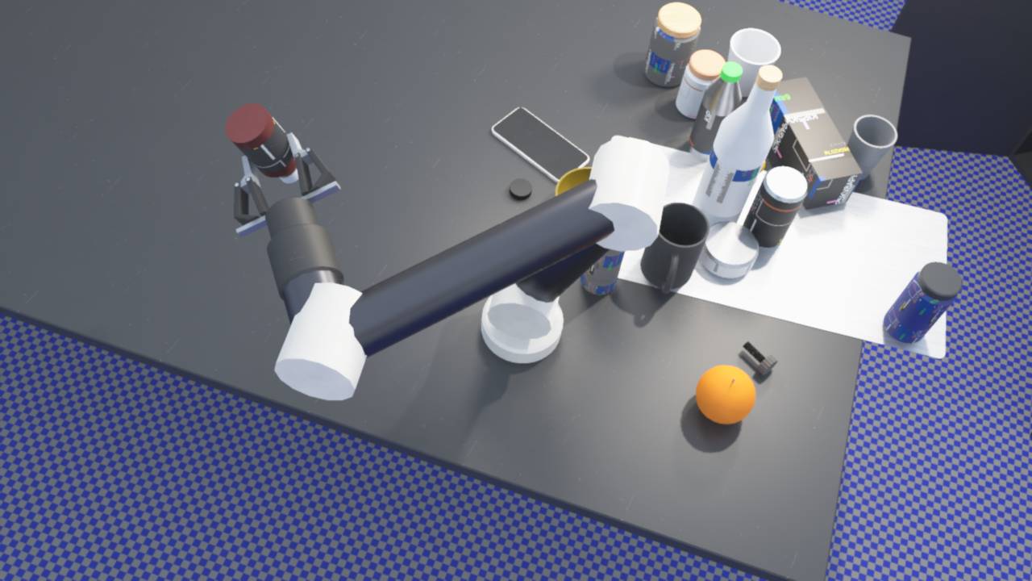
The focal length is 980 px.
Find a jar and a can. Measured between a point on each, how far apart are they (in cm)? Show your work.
Jar: pixel (922, 302), depth ≈ 133.7 cm
Can: pixel (776, 205), depth ≈ 140.9 cm
Difference in the image plane ≈ 22.7 cm
Depth difference = 140.9 − 133.7 = 7.2 cm
Total distance = √(difference in the image plane² + depth difference²) = √(22.7² + 7.2²) = 23.8 cm
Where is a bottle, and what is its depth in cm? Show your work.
Pixel: (262, 141)
Opposite edges: (249, 160), (282, 130)
Apparent span = √((282 − 249)² + (160 − 130)²) = 45 px
Actual span ≈ 5.1 cm
Distance from the camera = focal length × actual span ÷ apparent span = 980 × 5.1 ÷ 45 = 111.1 cm
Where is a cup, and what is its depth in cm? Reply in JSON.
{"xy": [755, 52], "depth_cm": 165.9}
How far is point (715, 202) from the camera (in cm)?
145.2
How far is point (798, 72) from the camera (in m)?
1.709
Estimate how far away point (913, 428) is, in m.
2.086
